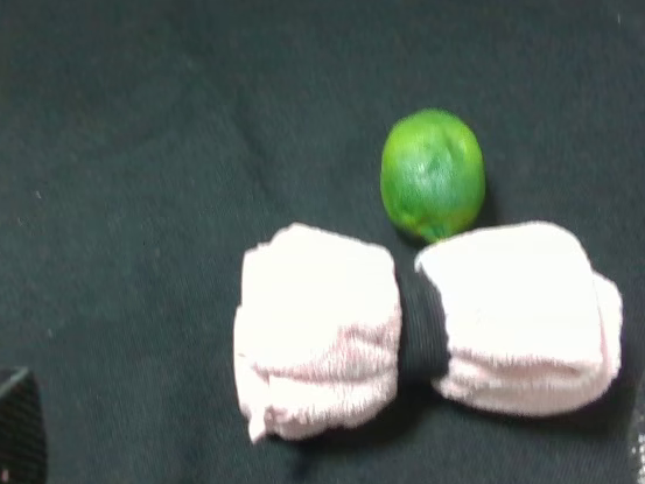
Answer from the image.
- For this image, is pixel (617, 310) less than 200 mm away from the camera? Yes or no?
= no
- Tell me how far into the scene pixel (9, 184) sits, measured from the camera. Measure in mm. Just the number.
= 441
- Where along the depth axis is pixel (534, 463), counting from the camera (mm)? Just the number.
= 356
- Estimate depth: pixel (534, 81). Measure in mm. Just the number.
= 511
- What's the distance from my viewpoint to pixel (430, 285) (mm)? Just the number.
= 337
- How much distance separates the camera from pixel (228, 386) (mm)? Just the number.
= 371
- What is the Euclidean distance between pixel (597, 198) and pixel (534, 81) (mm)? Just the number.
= 108
